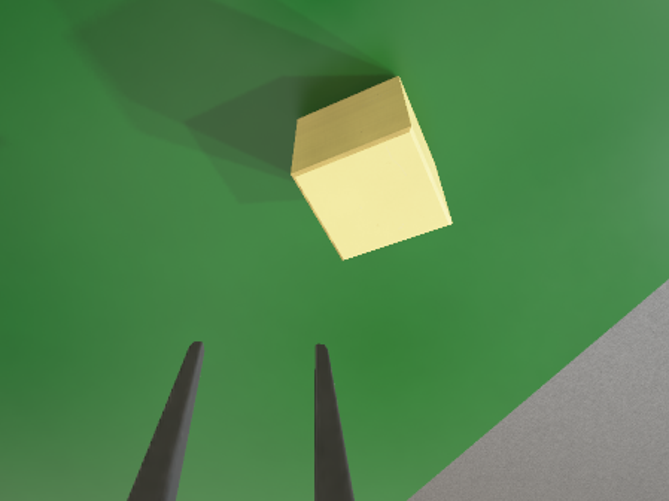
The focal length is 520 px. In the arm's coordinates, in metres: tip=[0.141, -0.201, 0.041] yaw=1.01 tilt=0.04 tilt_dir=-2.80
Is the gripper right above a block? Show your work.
Block: pixel (368, 170)
Spot straight below the gripper: (291, 126)
Error right in the picture ~ 0.026 m
Error up in the picture ~ 0.007 m, after correcting for the viewing angle (in raw pixels, the point is below the landing spot)
Picture right, in the arm's axes = (cos(yaw), sin(yaw)) = (cos(1.01), sin(1.01)) = (0.532, 0.847)
Picture up, in the arm's axes = (-sin(yaw), cos(yaw)) = (-0.847, 0.532)
Move = error right * picture right + error up * picture up = 0.026 * (0.532, 0.847) + 0.007 * (-0.847, 0.532) = (0.008, 0.026) m
Target = tip + move = (0.141, -0.201) + (0.008, 0.026) = (0.149, -0.175) m
Length of the move = sqrt(0.008**2 + 0.026**2) = 0.027 m
Lined up (within 0.02 m)? 0.027 >= 0.02, so no
